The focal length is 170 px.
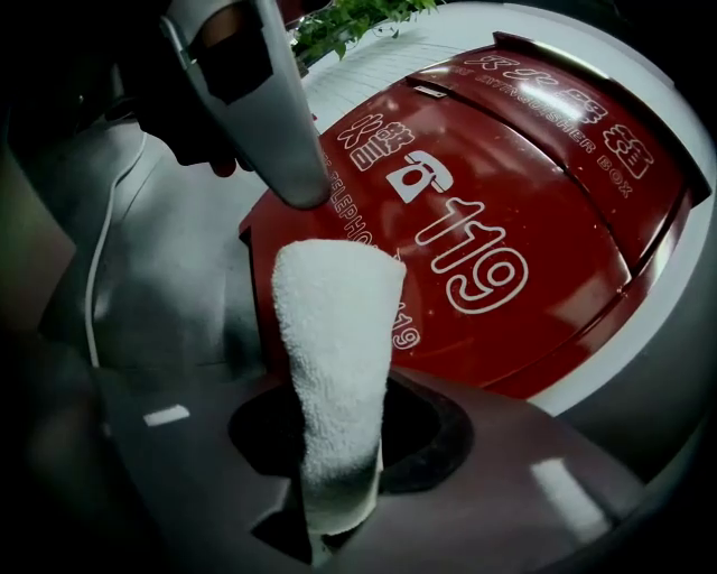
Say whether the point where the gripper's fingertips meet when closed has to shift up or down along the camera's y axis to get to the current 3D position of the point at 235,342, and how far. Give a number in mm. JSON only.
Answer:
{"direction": "down", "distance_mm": 22}

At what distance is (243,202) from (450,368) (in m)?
0.429

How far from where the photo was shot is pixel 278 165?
0.174ft

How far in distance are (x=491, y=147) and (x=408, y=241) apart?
0.099m

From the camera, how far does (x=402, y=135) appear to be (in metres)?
0.122

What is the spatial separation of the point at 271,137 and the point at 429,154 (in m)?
0.118

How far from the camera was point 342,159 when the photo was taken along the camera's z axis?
0.500 ft

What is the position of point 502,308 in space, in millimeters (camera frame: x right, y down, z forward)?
(79, 15, 74)

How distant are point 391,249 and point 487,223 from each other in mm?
63

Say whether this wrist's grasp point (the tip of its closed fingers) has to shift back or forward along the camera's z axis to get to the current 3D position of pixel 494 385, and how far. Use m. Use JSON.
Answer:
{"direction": "back", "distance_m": 0.038}

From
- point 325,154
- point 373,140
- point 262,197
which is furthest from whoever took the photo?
point 262,197

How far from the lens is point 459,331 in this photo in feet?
0.275

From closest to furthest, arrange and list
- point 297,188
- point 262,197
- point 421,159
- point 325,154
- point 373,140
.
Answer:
point 297,188, point 421,159, point 373,140, point 325,154, point 262,197

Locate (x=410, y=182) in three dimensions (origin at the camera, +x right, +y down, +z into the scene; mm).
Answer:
(40, -72, 112)

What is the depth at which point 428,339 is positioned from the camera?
0.301 ft

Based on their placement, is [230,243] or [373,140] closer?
[373,140]

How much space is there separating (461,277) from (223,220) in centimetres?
34.5

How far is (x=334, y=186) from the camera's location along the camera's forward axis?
15.0 centimetres

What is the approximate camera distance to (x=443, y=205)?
9.8 cm

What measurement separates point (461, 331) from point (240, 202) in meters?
0.415

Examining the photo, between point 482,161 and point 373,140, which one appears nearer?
point 482,161

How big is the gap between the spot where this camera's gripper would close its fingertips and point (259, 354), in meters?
0.148

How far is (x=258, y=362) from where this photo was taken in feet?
0.594

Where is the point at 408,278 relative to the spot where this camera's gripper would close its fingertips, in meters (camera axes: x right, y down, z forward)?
(0.039, -0.054, -0.004)

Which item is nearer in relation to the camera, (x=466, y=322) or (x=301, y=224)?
(x=466, y=322)

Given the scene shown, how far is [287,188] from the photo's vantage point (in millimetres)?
64

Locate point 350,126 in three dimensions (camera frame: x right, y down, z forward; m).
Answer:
(-0.008, -0.184, 0.161)
